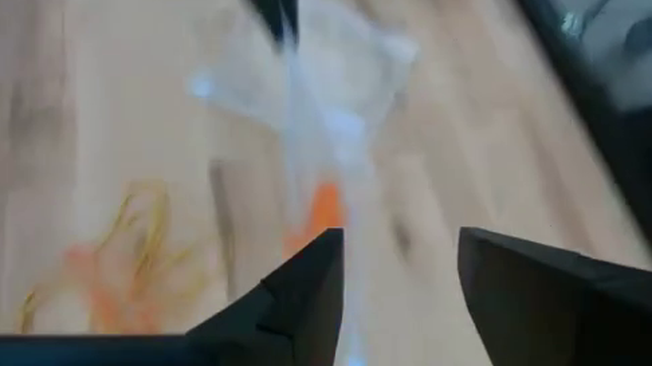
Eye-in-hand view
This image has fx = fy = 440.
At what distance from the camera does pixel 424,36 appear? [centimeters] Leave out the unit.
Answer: 43.5
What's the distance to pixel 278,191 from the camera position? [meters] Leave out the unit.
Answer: 0.342
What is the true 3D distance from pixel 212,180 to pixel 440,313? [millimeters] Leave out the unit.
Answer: 198
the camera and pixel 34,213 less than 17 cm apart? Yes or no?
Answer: No.
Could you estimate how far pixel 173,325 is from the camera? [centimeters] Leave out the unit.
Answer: 29.2
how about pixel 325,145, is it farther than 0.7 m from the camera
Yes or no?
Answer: No.
